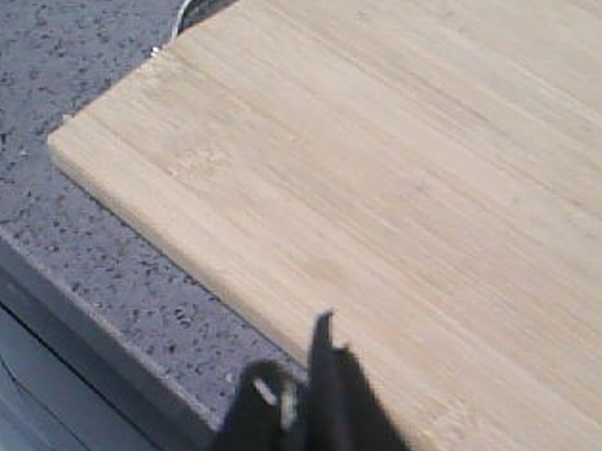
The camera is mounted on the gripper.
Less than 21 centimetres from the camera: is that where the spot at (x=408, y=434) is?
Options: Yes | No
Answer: No
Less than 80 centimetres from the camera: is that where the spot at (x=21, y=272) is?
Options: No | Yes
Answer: Yes
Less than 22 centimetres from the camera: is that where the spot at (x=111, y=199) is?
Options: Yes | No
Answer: No
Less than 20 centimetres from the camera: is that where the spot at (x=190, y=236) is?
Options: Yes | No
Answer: No
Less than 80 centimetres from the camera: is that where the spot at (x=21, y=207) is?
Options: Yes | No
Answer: Yes
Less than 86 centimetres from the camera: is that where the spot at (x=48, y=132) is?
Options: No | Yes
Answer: Yes
